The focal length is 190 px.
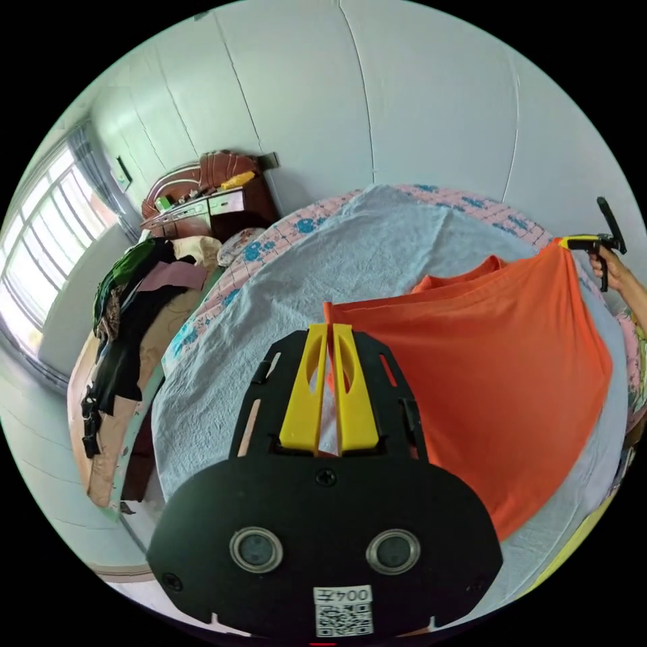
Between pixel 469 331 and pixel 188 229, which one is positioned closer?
pixel 469 331

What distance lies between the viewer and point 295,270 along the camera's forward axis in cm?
46.6

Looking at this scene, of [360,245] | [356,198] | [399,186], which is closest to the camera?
[360,245]

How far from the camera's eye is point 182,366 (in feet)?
1.19

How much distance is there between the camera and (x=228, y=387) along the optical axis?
0.34 metres

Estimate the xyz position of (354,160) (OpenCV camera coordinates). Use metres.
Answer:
(0.153, -0.910, 0.791)

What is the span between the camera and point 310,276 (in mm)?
458

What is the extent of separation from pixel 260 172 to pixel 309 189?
36.8 cm

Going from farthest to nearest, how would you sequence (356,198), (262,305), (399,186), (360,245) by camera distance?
(399,186)
(356,198)
(360,245)
(262,305)

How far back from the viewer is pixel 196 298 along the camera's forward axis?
1.27 metres

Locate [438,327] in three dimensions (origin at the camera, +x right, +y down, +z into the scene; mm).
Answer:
(206, -1, 314)

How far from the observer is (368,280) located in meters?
0.42

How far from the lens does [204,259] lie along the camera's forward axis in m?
1.29

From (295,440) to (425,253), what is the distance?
20.43 inches

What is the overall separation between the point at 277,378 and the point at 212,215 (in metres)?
1.66

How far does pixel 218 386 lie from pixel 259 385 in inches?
13.44

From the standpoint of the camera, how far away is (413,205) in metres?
0.58

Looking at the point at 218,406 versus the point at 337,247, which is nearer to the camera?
the point at 218,406

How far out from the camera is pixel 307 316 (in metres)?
0.39

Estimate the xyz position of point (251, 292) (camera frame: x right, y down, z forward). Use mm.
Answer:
(-174, -84, 423)

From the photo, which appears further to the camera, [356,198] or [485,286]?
[356,198]

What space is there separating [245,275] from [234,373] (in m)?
0.29

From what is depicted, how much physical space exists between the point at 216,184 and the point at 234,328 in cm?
152.6
